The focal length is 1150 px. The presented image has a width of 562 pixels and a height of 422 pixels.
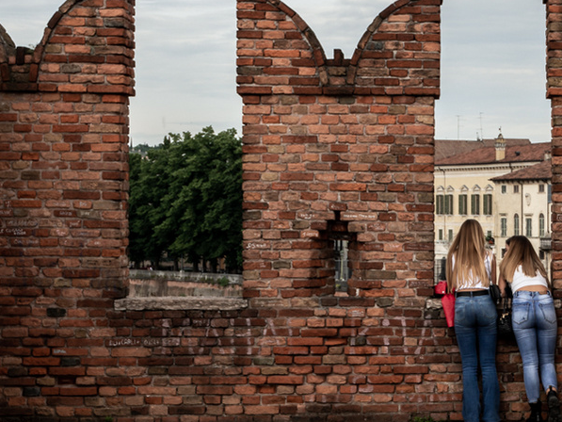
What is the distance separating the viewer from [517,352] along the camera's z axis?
26.0 ft

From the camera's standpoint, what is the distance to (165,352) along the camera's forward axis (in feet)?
25.6

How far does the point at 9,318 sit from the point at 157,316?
1010 millimetres

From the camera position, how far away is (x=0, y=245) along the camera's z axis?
7791 mm

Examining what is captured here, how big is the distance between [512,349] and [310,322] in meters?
1.38

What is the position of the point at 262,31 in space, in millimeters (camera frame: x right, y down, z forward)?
(-127, -1206, 7692)

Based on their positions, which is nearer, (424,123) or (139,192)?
(424,123)

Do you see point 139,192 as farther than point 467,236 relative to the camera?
Yes

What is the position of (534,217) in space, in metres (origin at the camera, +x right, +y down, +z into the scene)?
(15.04, 0.31, 69.76)

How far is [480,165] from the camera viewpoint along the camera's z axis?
76.4 m

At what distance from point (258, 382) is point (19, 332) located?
1.65m

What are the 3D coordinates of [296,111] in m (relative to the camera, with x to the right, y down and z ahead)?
(0.10, -0.67, 7.74)

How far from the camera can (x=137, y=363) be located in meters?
7.82

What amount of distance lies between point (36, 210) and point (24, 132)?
538 mm

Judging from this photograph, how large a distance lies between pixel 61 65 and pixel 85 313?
1.68 m

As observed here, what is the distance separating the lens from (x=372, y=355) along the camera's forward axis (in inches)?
308

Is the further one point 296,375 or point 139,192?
point 139,192

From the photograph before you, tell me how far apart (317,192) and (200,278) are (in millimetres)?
39272

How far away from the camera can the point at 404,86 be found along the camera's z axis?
304 inches

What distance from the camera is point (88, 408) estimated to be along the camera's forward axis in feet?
25.7

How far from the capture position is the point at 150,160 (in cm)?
5036
